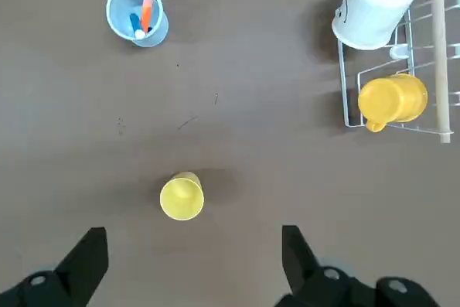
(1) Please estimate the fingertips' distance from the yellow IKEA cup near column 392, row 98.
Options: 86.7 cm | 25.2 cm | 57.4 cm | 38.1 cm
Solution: 38.1 cm
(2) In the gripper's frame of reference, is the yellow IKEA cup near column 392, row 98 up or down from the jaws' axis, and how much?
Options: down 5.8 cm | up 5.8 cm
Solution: up 5.8 cm
